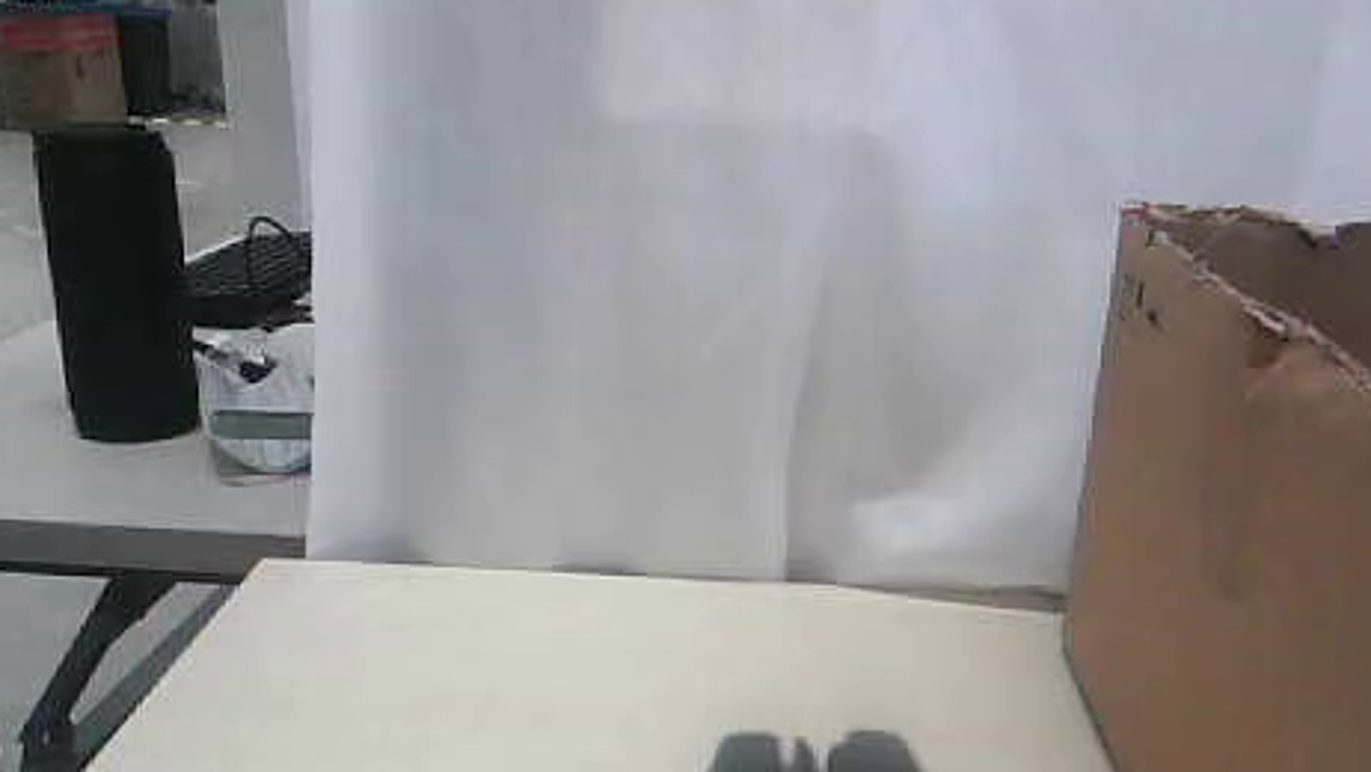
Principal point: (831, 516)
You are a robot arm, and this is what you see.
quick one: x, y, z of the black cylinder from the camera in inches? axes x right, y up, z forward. (-17.9, 8.2, 36.4)
